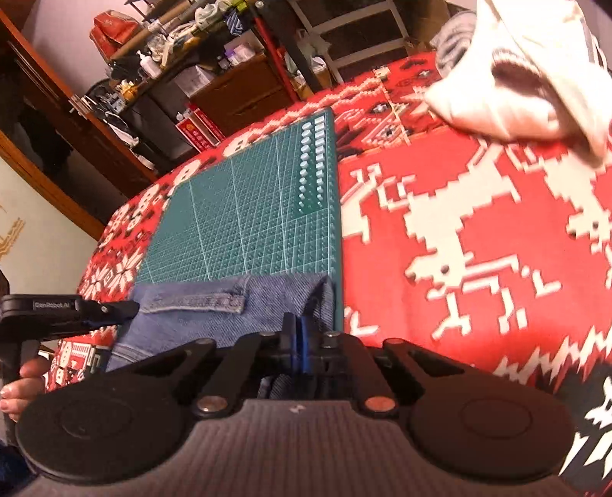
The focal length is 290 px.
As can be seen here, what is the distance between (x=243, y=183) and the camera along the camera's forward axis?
0.336 metres

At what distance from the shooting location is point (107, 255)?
482 mm

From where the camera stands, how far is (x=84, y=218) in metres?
1.183

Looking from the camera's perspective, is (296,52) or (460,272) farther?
(296,52)

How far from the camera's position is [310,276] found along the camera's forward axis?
18.0 centimetres

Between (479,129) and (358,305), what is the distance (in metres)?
0.170

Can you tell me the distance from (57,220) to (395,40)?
6.299 feet

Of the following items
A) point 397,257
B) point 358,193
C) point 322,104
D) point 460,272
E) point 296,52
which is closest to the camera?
point 460,272

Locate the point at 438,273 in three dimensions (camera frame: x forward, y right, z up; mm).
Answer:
(155, 78, -15)

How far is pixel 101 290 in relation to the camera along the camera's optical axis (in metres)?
0.406

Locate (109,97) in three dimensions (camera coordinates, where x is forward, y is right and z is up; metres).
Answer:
(1.310, -1.240, 0.968)

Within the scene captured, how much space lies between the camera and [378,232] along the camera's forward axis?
196mm

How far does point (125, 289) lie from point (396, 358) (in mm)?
399

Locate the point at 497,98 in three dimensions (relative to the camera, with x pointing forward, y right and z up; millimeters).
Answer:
(152, 140, 109)

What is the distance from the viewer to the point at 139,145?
1.497 m

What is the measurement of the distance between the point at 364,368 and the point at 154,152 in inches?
79.60

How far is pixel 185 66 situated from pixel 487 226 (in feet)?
5.196

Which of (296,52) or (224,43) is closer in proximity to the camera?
(296,52)

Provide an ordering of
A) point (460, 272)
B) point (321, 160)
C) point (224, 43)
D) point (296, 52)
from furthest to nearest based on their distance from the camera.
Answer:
1. point (224, 43)
2. point (296, 52)
3. point (321, 160)
4. point (460, 272)

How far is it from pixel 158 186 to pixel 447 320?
57.7 cm

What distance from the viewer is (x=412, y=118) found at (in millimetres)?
251

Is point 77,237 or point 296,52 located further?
point 77,237

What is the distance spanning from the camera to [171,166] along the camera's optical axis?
1.837 metres
